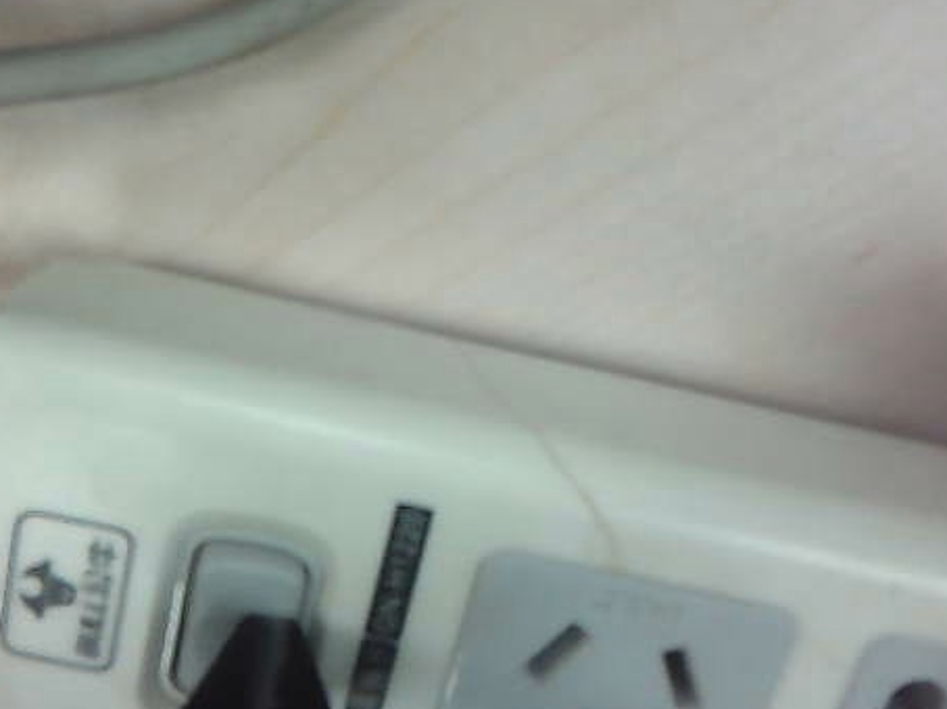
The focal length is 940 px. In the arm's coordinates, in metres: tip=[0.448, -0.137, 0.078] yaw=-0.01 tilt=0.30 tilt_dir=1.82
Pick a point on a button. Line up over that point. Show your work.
Button: pixel (234, 616)
Spot straight below the gripper: (316, 479)
Offset right in the picture: about -0.003 m
Offset up in the picture: about 0.002 m
Picture right, in the arm's axes = (cos(yaw), sin(yaw)) = (cos(-0.01), sin(-0.01)) = (1.000, -0.010)
Picture up, in the arm's axes = (-sin(yaw), cos(yaw)) = (0.010, 1.000)
Move = offset right * picture right + offset up * picture up = -0.003 * (1.000, -0.010) + 0.002 * (0.010, 1.000) = (-0.003, 0.002) m
Goal = tip + move = (0.448, -0.137) + (-0.003, 0.002) = (0.445, -0.135) m
Distance to move = sqrt((-0.003)^2 + 0.002^2) = 0.004 m
Already lined up (within 0.02 m)? 0.004 < 0.02, so yes
